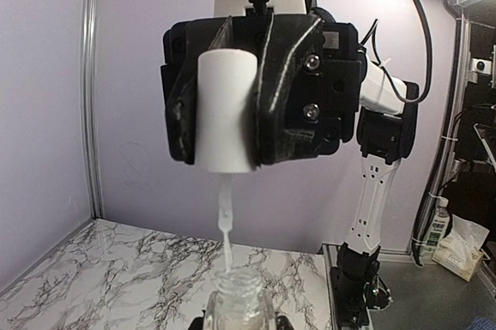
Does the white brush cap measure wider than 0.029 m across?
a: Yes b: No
b
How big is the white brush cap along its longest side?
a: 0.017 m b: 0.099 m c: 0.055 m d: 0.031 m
d
